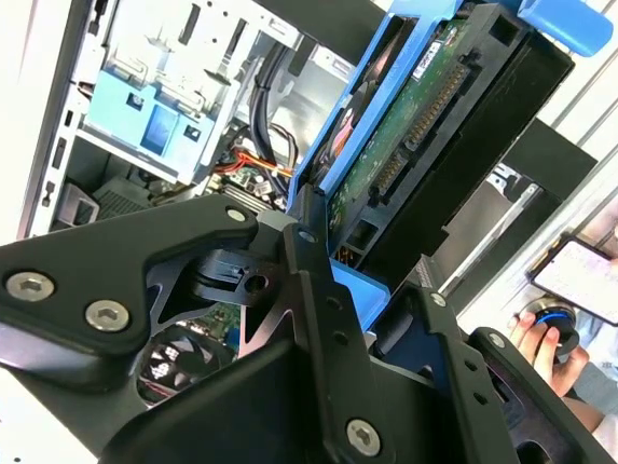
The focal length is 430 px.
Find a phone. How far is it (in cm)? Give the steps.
Pixel: (593, 281)
Edge pixels: (579, 308), (607, 253)
Span in the image = √((607 - 579)² + (308 - 253)²) = 62 px
Real span ≈ 8.4 cm
Distance from the camera = focal length · real span / span in the image = 430 · 8.4 / 62 = 58.3 cm
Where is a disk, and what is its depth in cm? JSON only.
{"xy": [426, 130], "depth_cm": 12.6}
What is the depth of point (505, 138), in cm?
12.4
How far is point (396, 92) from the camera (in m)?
0.14
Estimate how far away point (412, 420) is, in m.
0.08
